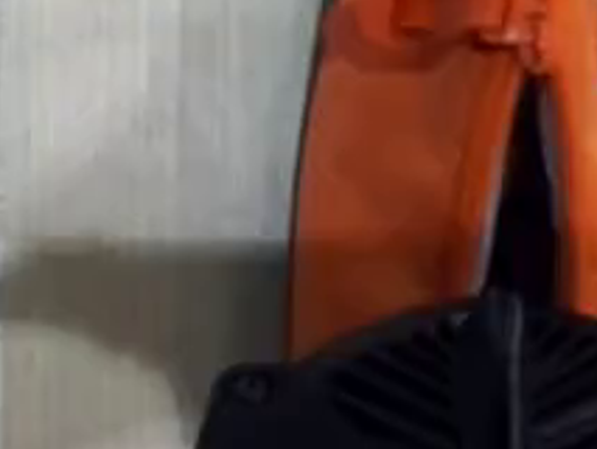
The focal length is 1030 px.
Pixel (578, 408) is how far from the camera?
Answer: ~15.7 centimetres
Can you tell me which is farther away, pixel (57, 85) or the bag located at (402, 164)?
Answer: pixel (57, 85)
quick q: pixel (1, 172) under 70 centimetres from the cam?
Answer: yes
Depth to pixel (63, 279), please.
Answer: ~30.4 centimetres
